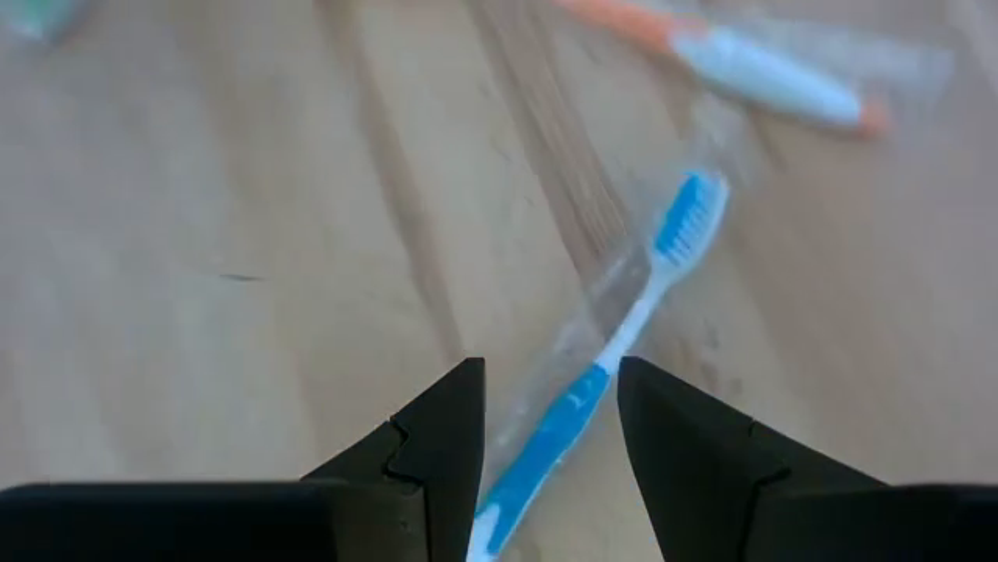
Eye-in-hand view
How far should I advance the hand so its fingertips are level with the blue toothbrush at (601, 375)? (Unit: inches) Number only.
1.5
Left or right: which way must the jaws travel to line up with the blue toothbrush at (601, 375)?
right
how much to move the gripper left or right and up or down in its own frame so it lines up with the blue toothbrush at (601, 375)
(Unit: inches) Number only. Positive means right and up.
[0.8, -0.9]
